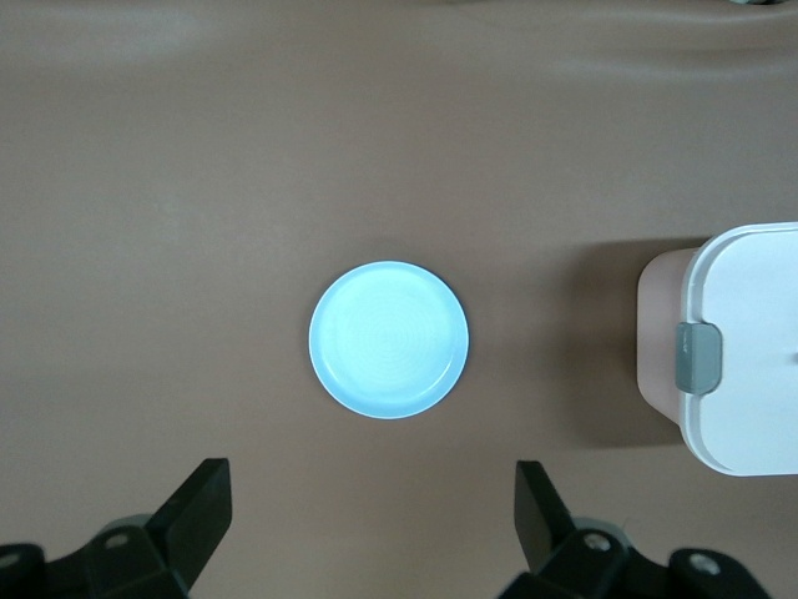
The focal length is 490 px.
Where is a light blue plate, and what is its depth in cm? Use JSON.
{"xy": [389, 327], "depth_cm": 57.5}
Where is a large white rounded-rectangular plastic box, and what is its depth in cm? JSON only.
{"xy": [716, 302], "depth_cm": 43.2}
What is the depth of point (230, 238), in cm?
56.4
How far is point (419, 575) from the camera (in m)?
0.61
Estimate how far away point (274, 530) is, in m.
0.60
